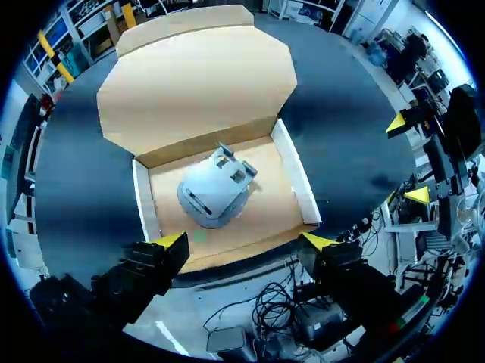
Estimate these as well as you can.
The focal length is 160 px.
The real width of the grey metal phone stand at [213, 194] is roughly 7.9 cm.
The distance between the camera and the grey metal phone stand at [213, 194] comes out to 18.1 cm.
